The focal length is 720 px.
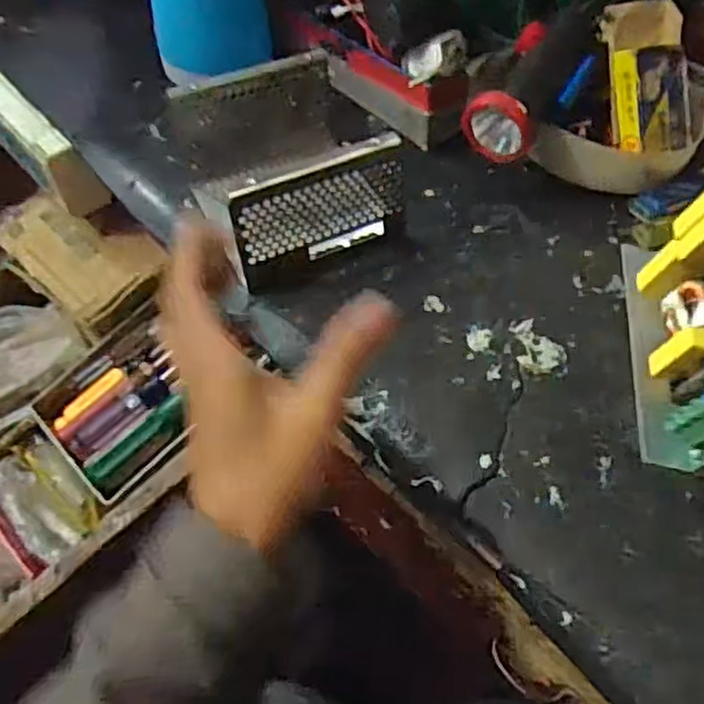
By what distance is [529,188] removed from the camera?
494mm

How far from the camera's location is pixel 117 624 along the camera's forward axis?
0.952 feet

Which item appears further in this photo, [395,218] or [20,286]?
[20,286]

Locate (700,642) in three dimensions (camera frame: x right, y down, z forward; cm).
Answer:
(16.3, 13.5, 32.0)

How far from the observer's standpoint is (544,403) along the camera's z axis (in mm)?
391

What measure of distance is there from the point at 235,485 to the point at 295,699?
9.22 inches

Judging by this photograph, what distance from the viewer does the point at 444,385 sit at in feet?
1.310

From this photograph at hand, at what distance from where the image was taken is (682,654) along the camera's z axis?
31.7 centimetres

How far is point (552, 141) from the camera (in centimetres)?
48.4

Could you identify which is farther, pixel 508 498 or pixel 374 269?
pixel 374 269

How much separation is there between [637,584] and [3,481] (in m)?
0.427

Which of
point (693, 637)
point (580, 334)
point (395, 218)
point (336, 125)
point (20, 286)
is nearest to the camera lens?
point (693, 637)

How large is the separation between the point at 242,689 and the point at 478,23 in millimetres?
447

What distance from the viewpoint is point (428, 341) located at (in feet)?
1.372

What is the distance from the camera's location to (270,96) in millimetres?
508

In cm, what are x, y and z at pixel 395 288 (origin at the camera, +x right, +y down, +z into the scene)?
(2.9, -3.9, 44.1)

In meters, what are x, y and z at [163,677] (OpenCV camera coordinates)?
(-0.068, 0.121, 0.281)

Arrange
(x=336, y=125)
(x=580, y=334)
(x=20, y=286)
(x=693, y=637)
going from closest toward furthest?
1. (x=693, y=637)
2. (x=580, y=334)
3. (x=336, y=125)
4. (x=20, y=286)

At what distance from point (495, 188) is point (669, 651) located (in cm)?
31.0

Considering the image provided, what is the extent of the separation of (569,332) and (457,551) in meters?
0.145

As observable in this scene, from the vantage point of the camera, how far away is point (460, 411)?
0.389 metres

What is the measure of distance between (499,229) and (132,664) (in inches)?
12.74

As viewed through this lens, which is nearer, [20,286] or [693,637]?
[693,637]
